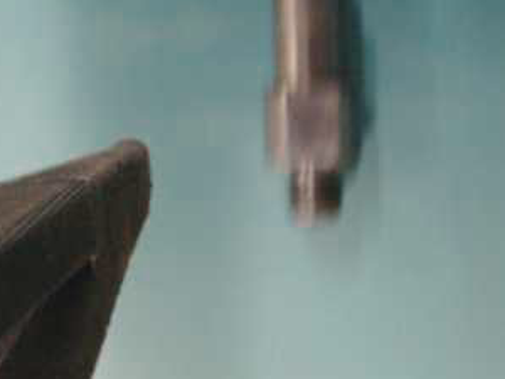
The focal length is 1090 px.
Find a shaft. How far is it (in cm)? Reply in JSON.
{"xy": [307, 42], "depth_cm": 21.5}
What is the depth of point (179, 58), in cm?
22.2
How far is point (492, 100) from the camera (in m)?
0.229
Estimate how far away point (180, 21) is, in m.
0.221
